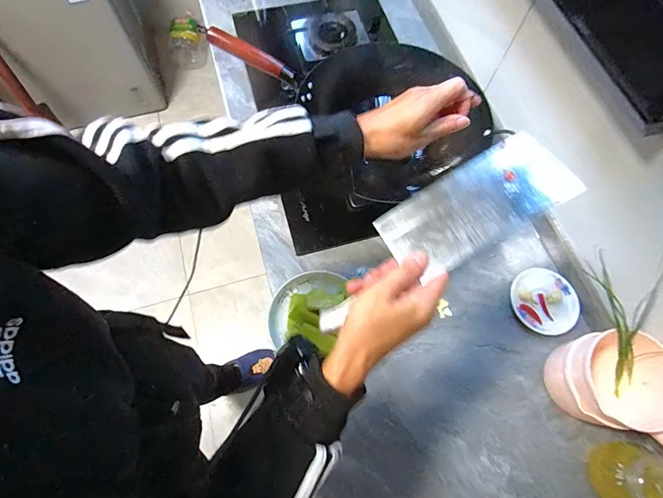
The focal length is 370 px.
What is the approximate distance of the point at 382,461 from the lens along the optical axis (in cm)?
63.3

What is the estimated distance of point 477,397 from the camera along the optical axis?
0.66 m

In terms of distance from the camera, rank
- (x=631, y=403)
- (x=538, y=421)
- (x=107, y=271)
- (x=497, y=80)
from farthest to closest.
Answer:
(x=107, y=271) → (x=497, y=80) → (x=538, y=421) → (x=631, y=403)

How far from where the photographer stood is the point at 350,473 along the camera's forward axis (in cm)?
63.0

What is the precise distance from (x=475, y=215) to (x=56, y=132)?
359mm

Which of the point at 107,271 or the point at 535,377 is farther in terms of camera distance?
the point at 107,271

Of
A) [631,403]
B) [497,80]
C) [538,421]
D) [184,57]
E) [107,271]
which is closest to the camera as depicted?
[631,403]

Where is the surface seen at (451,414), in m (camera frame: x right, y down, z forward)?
(0.211, 0.290, 0.649)

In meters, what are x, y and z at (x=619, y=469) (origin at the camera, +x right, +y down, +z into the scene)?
(0.436, 0.334, 0.562)

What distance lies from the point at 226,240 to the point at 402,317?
1.29m

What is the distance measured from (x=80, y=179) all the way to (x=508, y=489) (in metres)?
0.73

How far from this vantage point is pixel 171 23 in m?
1.76

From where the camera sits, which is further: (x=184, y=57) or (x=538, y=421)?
(x=184, y=57)

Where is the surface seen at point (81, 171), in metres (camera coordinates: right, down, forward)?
(-0.185, -0.057, 0.274)

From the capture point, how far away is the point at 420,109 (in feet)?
1.35

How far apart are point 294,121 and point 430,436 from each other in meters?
0.56

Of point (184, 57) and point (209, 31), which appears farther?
point (184, 57)

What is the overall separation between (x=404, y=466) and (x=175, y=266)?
3.751 feet

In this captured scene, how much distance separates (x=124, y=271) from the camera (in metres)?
1.39

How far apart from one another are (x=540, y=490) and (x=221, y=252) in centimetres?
125.9

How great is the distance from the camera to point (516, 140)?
0.38 m

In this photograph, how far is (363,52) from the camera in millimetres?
734

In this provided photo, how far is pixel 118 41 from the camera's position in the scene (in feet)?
4.56
